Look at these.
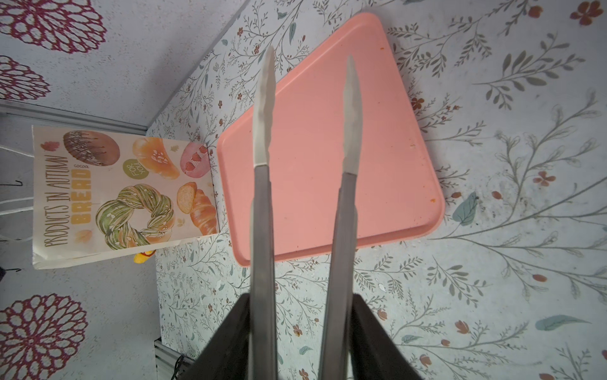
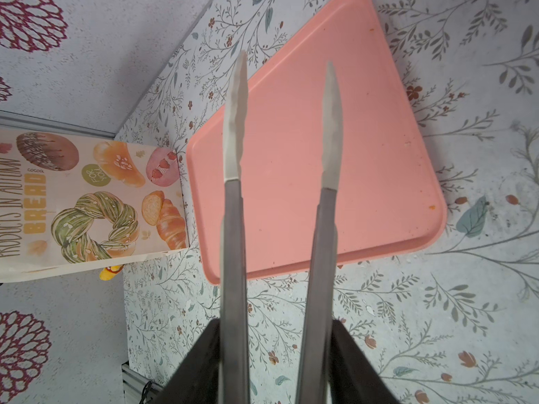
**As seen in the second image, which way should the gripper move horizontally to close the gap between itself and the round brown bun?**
left

